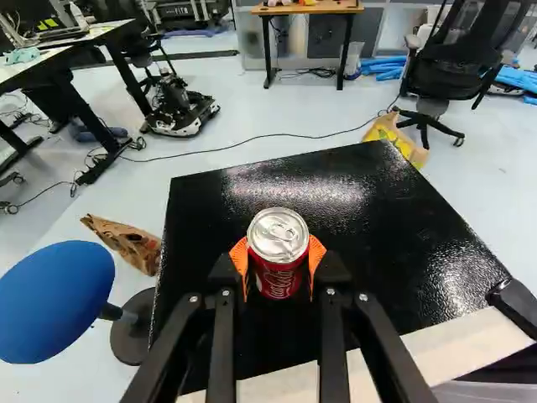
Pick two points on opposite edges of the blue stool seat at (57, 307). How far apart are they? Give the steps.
Physical span ~ 29.1 cm
Opposite edges: (57, 243), (57, 353)
Apparent span = 353 - 243 = 110 px
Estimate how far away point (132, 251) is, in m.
1.016
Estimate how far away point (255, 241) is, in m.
0.181
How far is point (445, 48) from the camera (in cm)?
118.6
